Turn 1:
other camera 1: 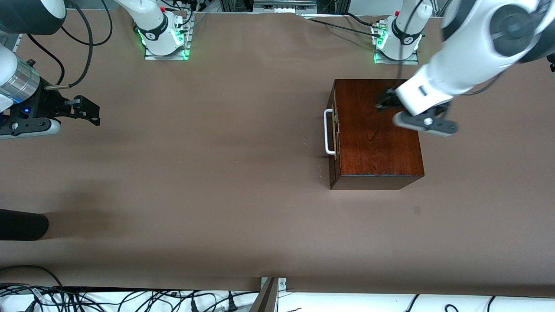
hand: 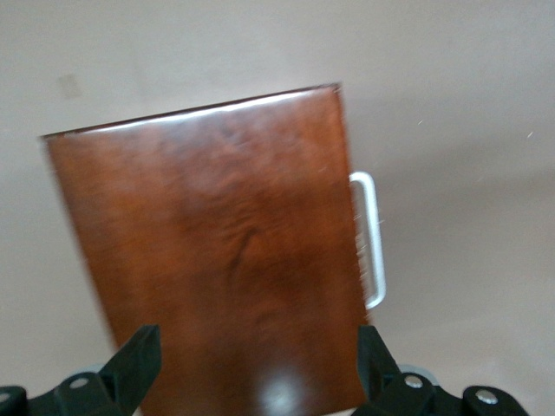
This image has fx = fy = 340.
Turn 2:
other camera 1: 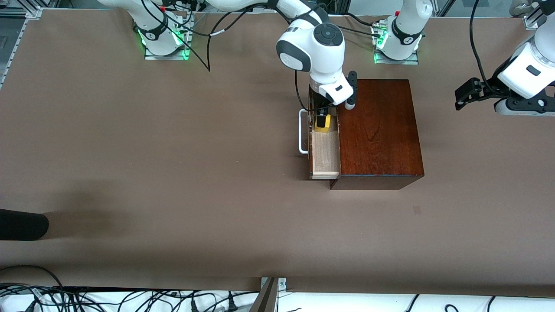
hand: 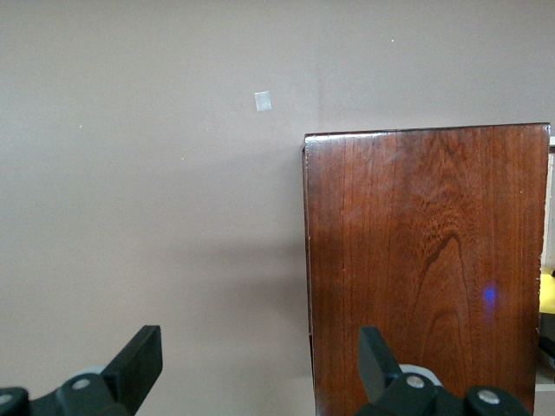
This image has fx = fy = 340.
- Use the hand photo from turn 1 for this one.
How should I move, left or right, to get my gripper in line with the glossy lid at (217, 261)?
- Left!
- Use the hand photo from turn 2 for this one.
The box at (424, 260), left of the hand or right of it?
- Right, that's it.
